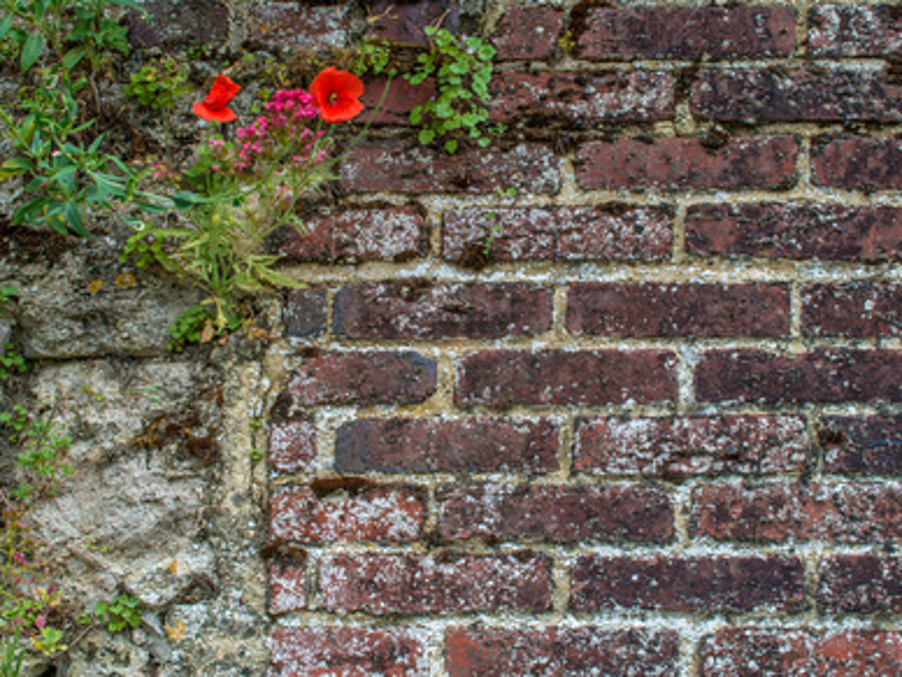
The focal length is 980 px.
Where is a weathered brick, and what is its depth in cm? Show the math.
Position in the image: (689, 585)
Opposite edges: (573, 585), (803, 585)
Apparent size = 803 - 573 = 230 px
Real size ≈ 22.1 cm
Distance from the camera = focal length × real size / apparent size = 980 × 22.1 / 230 = 94.2 cm
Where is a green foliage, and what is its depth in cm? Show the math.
Position in the image: (454, 91)
Opposite edges: (454, 36), (456, 150)
Apparent size = √((456 - 454)² + (150 - 36)²) = 114 px
Real size ≈ 10.9 cm
Distance from the camera = focal length × real size / apparent size = 980 × 10.9 / 114 = 93.7 cm
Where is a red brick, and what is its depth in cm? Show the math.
Position in the image: (691, 445)
Opposite edges: (577, 447), (805, 443)
Apparent size = √((805 - 577)² + (447 - 443)²) = 228 px
Real size ≈ 22.0 cm
Distance from the camera = focal length × real size / apparent size = 980 × 22.0 / 228 = 94.6 cm
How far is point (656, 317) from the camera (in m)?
0.95
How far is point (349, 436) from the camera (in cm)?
95.0
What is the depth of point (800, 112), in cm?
95.4
